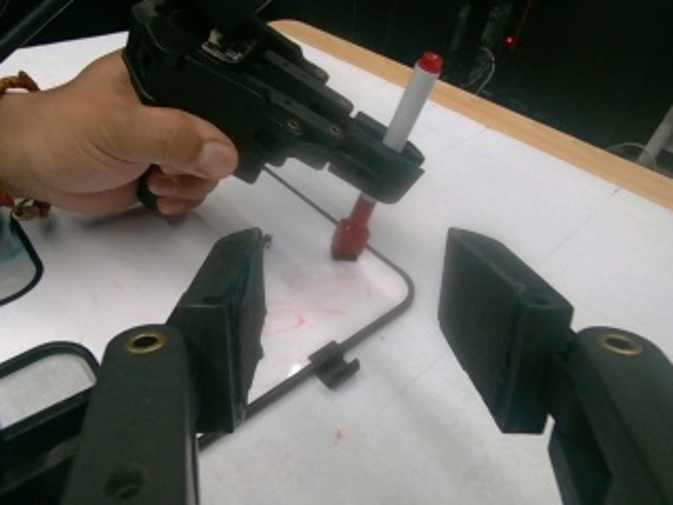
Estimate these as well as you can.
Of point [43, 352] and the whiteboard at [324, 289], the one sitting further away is the whiteboard at [324, 289].
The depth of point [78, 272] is 0.238 m.
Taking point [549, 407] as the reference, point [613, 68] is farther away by 1.441 m.
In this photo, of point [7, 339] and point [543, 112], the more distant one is point [543, 112].
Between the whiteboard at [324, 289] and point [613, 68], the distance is 1.679 m.
